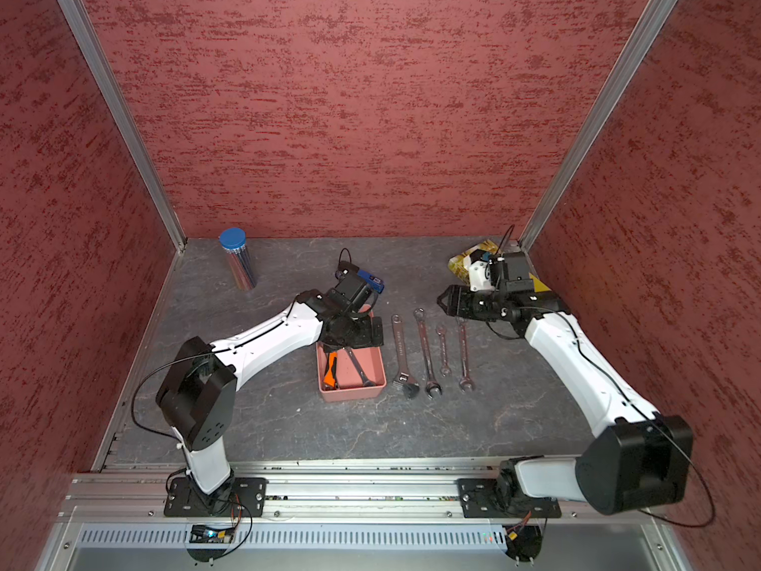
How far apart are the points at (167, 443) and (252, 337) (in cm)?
49.8
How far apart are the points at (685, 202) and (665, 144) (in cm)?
13.7
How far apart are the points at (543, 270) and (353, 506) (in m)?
0.926
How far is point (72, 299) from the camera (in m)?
0.769
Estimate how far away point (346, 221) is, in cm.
121.3
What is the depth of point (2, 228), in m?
0.606
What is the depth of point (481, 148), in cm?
100.5
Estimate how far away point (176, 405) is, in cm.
48.3
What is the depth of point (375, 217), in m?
1.197
